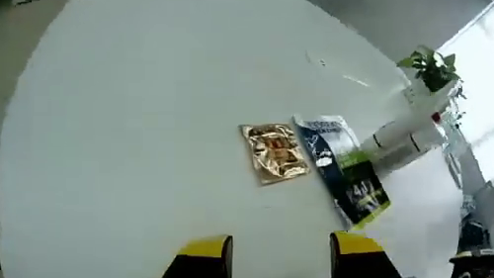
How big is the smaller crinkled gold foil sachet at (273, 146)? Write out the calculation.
Actual size ≈ 6.3 cm
Edge pixels: (265, 123), (285, 179)
Size in pixels = √((285 − 265)² + (179 − 123)²) = 59 px
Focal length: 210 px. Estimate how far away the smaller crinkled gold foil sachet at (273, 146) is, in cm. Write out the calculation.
Distance = focal length × actual size / size in pixels = 210 × 6.3 / 59 = 22.4 cm
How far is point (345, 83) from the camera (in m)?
0.435
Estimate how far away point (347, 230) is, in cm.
20.6
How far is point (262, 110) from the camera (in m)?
0.234
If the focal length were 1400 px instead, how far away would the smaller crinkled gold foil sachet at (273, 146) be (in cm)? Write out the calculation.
Distance = focal length × actual size / size in pixels = 1400 × 6.3 / 59 = 149.5 cm
